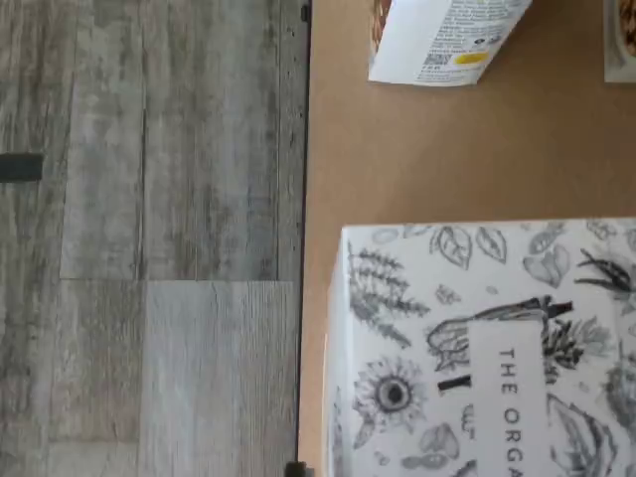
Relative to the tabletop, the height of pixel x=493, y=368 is 0.185m.
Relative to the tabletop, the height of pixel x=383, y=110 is 0.000m.
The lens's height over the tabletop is 0.307m.
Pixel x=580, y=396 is 0.186m above the tabletop.
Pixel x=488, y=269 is 0.184m above the tabletop.
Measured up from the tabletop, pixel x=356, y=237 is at 0.182m.
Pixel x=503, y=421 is 0.186m above the tabletop.
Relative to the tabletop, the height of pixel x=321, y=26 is 0.000m.
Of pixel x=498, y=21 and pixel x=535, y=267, pixel x=535, y=267 is higher.
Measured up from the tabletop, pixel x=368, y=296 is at 0.182m.
